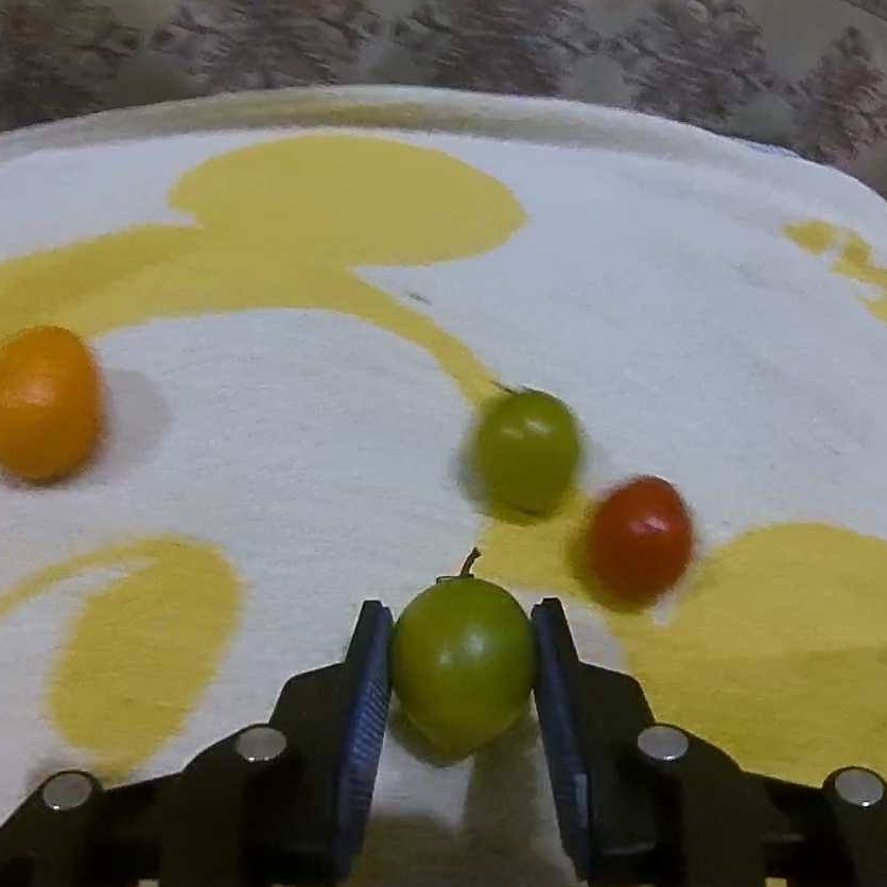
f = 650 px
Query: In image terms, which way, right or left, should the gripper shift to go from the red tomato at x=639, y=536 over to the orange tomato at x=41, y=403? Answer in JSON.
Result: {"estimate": "left"}
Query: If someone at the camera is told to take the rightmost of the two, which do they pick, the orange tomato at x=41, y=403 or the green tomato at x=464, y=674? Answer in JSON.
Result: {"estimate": "the green tomato"}
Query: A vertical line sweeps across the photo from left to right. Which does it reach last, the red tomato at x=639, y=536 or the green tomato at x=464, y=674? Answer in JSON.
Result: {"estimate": "the red tomato"}
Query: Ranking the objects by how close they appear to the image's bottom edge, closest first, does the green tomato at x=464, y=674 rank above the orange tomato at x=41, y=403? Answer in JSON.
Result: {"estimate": "yes"}
